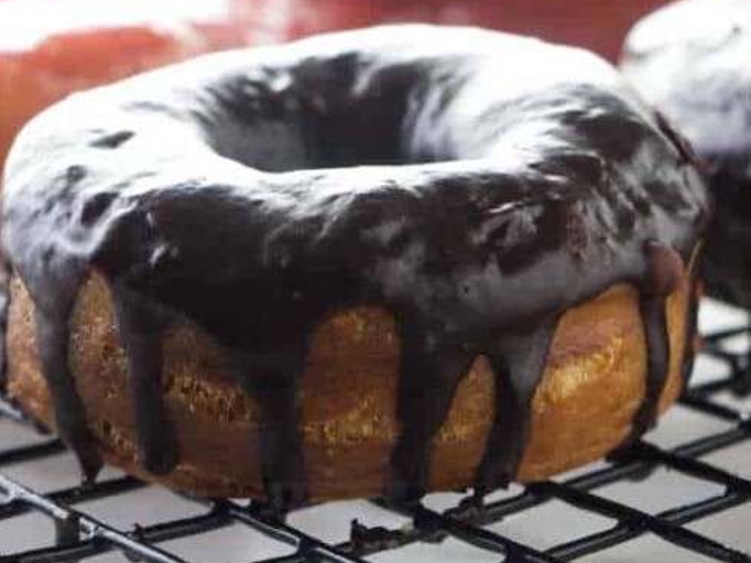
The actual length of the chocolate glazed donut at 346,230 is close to 8 cm.
